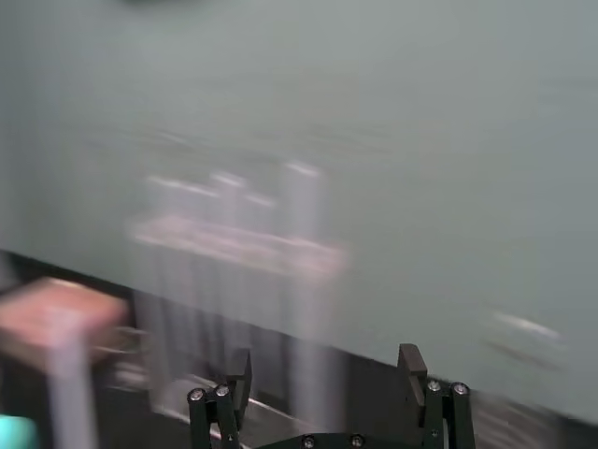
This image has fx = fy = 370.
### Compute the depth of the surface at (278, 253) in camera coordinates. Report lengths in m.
0.246 meters

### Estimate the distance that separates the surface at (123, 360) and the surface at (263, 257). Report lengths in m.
0.218 meters

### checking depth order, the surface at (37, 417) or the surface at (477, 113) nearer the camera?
The surface at (37, 417)

